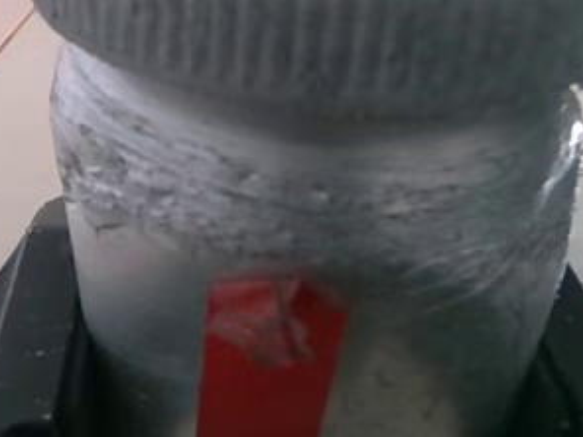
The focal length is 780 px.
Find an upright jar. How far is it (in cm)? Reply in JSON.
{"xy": [320, 333], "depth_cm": 5.5}
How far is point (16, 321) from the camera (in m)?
0.065
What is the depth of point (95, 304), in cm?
6.4
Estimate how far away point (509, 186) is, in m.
0.055
